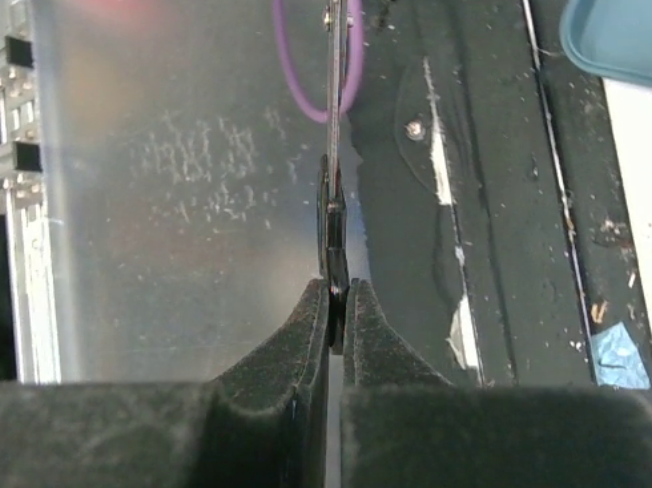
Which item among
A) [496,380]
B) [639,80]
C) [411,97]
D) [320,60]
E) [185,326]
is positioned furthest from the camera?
[185,326]

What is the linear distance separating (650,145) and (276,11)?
269mm

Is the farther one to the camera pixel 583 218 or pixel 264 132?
pixel 264 132

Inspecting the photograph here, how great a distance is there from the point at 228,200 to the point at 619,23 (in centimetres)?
29.0

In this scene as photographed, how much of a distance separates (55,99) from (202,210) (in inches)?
10.20

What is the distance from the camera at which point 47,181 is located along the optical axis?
1.874 ft

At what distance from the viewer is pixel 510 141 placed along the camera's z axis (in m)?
0.288

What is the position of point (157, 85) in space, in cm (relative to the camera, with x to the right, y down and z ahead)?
(-14.7, -13.9, 46.3)

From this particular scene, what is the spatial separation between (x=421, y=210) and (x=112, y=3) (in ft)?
1.254

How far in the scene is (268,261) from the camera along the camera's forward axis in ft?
1.284

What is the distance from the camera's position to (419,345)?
321 millimetres

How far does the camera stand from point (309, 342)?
0.316 feet

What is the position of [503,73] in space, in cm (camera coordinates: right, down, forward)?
(10.2, -9.8, 28.9)

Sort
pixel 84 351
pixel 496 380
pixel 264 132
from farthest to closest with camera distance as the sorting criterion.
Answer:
pixel 84 351, pixel 264 132, pixel 496 380

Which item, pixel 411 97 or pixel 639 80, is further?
pixel 411 97

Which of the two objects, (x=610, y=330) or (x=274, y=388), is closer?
(x=274, y=388)

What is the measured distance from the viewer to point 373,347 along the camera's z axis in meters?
0.093

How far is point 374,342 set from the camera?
0.311ft

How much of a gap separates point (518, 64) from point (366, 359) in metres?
0.253

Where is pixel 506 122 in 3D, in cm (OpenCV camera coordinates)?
(10.3, -6.9, 28.9)

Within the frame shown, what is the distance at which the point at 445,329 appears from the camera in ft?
1.021

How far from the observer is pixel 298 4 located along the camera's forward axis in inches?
14.52

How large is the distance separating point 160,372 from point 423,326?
25.9 centimetres
